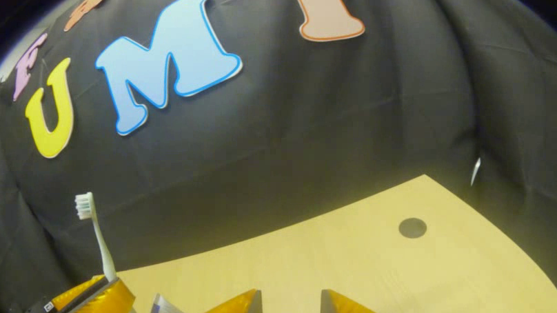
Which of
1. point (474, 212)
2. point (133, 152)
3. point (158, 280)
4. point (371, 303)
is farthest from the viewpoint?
point (133, 152)

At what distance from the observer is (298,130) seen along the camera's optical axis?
45.4 centimetres

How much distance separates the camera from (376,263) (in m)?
0.287

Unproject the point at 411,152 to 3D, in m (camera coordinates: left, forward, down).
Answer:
(-0.322, 0.494, -0.028)

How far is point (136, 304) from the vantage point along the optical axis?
310mm

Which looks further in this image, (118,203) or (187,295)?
(118,203)

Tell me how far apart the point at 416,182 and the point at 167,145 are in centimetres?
56.9

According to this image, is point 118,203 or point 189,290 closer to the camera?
point 189,290

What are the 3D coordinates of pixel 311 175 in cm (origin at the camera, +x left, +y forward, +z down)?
(-7.0, 47.9, 4.4)

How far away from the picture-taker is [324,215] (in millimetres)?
461

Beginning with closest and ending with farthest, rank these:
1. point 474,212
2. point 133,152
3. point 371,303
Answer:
1. point 371,303
2. point 474,212
3. point 133,152

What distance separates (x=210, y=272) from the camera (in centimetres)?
37.6

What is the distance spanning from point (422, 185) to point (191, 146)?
515 mm

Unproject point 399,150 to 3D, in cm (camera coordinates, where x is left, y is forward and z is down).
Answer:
(-28.5, 49.2, -3.0)

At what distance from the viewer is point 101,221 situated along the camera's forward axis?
20.10 inches

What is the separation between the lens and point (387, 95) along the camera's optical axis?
0.453 metres

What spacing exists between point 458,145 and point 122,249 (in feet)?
3.453

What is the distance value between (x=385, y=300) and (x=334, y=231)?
0.628 ft

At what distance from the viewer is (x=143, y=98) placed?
0.428 m

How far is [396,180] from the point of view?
0.512m

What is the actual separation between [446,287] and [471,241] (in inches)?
4.42

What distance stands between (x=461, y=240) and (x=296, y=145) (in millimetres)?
370

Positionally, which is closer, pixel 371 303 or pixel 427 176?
pixel 371 303
